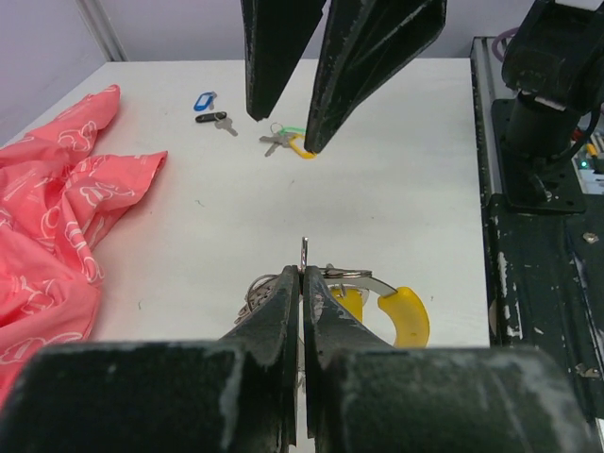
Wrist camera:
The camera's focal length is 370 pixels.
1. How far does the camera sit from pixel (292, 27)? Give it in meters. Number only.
0.166
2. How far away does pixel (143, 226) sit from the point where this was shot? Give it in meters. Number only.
0.415
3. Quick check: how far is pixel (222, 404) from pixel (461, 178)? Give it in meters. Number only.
0.420
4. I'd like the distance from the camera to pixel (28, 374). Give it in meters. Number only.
0.032
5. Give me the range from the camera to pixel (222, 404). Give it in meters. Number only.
0.030
